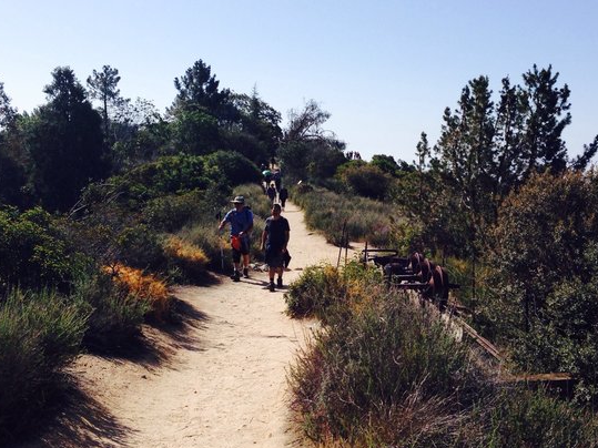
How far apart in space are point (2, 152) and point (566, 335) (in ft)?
143

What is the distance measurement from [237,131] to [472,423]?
2050 inches

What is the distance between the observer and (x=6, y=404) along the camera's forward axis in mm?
4877

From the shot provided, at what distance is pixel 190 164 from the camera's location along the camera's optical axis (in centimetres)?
3284

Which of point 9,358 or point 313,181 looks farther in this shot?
point 313,181

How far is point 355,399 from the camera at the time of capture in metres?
4.77

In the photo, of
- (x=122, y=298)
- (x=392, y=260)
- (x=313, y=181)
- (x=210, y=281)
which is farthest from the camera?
(x=313, y=181)

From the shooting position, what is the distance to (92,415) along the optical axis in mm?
5662

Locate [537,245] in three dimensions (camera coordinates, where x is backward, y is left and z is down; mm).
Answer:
(-8463, -3371, 304)

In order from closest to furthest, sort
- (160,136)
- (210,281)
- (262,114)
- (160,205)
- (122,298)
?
(122,298)
(210,281)
(160,205)
(160,136)
(262,114)

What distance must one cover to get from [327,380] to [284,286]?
7.38 meters

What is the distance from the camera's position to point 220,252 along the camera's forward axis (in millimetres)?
14429

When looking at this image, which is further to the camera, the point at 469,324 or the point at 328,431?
the point at 469,324

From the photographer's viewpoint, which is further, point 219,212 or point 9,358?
point 219,212

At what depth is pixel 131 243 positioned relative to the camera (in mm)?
10776

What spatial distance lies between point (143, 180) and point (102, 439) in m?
27.8

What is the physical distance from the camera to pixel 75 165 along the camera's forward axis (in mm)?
39312

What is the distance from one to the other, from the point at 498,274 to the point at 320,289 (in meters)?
2.72

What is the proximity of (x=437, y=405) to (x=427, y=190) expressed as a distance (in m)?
10.6

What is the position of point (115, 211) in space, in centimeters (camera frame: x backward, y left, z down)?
(-1239, 376, -27)

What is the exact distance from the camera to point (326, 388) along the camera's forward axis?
200 inches

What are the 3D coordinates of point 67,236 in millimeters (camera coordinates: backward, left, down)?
(-9082, 3483, 189)

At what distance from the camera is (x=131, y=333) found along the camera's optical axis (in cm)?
777
